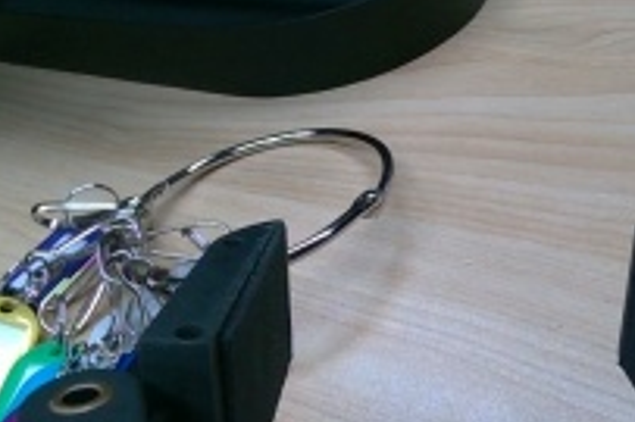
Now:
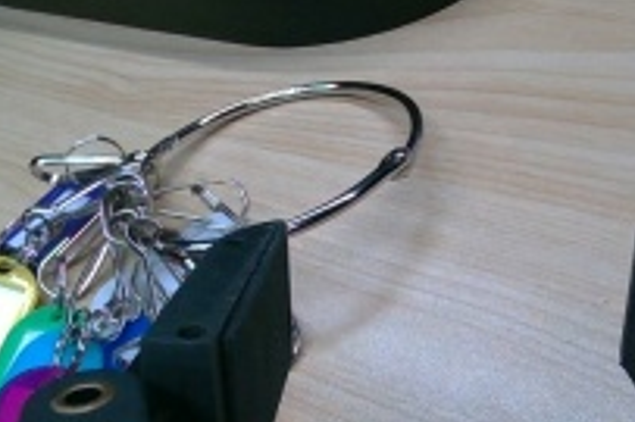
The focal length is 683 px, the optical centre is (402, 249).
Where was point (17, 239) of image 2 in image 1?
[19, 280]
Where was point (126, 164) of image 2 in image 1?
[121, 208]
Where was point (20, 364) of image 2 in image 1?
[22, 395]
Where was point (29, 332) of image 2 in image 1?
[31, 367]
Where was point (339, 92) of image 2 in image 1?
[317, 138]
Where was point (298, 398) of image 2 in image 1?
[280, 420]
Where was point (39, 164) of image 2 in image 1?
[40, 210]
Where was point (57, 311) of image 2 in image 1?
[57, 346]
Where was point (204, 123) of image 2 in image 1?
[193, 170]
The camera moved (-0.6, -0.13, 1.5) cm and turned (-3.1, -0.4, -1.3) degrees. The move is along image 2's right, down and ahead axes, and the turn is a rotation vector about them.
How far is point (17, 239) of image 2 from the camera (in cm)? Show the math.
Same point in image 1: (19, 280)
Lens distortion: small
Without the rotation = (19, 280) rotated by (3.1, 0.4, 1.3) degrees = (25, 234)
Parallax in x = 25 - 17 = 8 px, too small to triangulate
Depth by eye ~ 18.9 cm
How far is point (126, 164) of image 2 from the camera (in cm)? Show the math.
Same point in image 1: (121, 208)
Lens distortion: small
Without the rotation = (121, 208) rotated by (3.1, 0.4, 1.3) degrees = (127, 165)
Parallax in x = 127 - 126 = 1 px, too small to triangulate
Depth by eye ~ 19.5 cm
